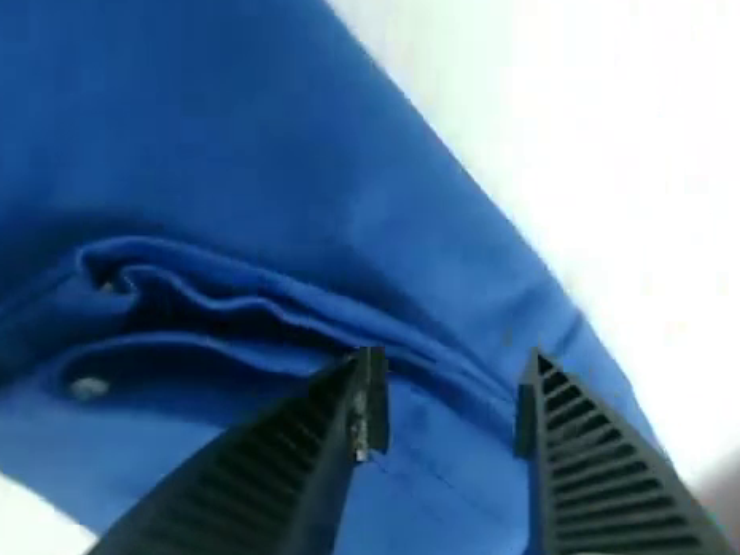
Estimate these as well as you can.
[request] What distance separates the point at (x=43, y=434) from the point at (x=608, y=213), in inches? A rough figure will do.
[reply] Approximately 5 inches
[request] distance camera the point at (x=462, y=193)
Use inches. A rough figure will do.
[reply] Approximately 6 inches
[request] In this picture, how far from the camera is the point at (x=315, y=263), in inches? A rough figure will do.
[reply] Approximately 6 inches
[request] the point at (x=287, y=481) further than 2 inches from cam
Return a boolean.
[reply] True
[request] Find the distance between the point at (x=250, y=229) and the camera. Use inches. A rough figure will do.
[reply] Approximately 6 inches
